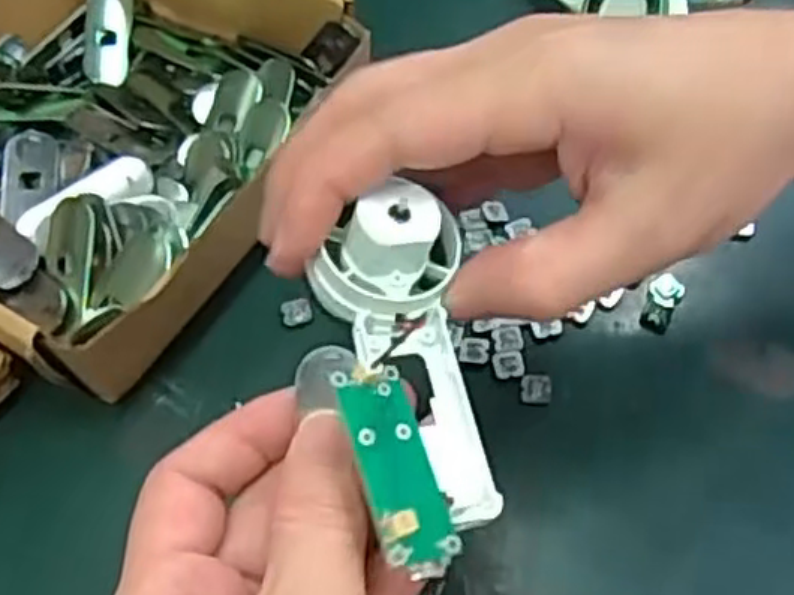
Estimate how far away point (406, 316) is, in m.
0.234
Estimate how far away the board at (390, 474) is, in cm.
22.4
